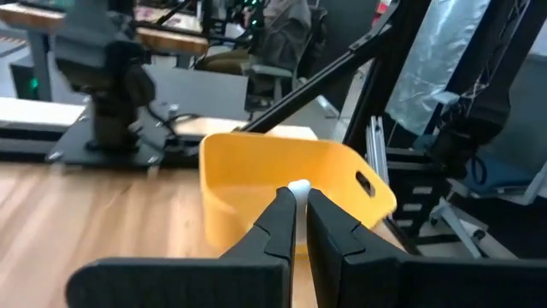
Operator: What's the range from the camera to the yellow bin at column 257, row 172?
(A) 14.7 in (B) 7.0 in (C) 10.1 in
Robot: (A) 14.7 in
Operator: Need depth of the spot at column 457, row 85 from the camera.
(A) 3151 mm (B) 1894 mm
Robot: (B) 1894 mm
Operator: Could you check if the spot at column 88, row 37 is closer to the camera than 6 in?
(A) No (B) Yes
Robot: (A) No
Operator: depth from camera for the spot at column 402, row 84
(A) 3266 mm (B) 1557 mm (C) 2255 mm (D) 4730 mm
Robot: (C) 2255 mm
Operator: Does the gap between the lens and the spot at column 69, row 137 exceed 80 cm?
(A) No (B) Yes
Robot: (A) No
